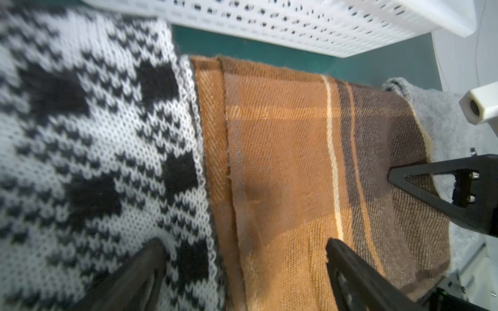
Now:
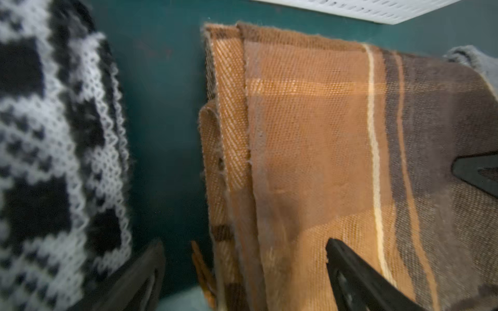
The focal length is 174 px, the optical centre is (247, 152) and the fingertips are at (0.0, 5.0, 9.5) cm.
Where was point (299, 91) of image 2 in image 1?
[271, 116]
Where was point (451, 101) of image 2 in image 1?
[388, 124]
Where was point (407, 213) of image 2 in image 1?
[361, 215]
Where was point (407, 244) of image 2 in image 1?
[362, 241]
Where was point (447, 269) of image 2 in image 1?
[393, 260]
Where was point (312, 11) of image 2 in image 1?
[275, 45]
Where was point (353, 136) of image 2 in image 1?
[315, 152]
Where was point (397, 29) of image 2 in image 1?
[347, 61]
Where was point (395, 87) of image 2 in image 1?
[348, 111]
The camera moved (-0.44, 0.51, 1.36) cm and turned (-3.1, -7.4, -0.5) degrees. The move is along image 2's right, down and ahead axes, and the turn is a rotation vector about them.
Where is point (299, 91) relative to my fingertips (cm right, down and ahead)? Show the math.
In image 1: (271, 116)
Lens distortion: small, but non-square pixels can throw off triangulation
Estimated depth ~ 10.4 cm
Right of the camera ~ 3.2 cm
Down from the camera ~ -3.4 cm
From the fingertips = (right, down, depth) - fingertips = (3.2, -3.4, 10.4) - (0.0, 5.0, 9.5) = (3.2, -8.4, 0.9) cm
Between the fingers? no
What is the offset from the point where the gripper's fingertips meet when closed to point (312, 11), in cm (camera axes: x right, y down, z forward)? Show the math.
In image 1: (275, 45)
Lens distortion: small
With the camera's turn undone = (275, 45) rotated by (3.1, 7.4, 0.5) degrees = (301, 28)
Disparity in y = 28 - 11 = 17 px
Pixels from centre = 28 - 152 = -124 px
Depth = (focal length * move down - pixels from centre * move ahead) / disparity = (174 * 0.51 - (-124) * 1.36) / 17 = (88.74 - (-168.64)) / 17 = 257.38 / 17 = 15.1 cm
Right of the camera ~ 5.7 cm
Down from the camera ~ -11.5 cm
From the fingertips = (right, down, depth) - fingertips = (5.7, -11.5, 15.1) - (0.0, 5.0, 9.5) = (5.7, -16.5, 5.6) cm
Between the fingers? no
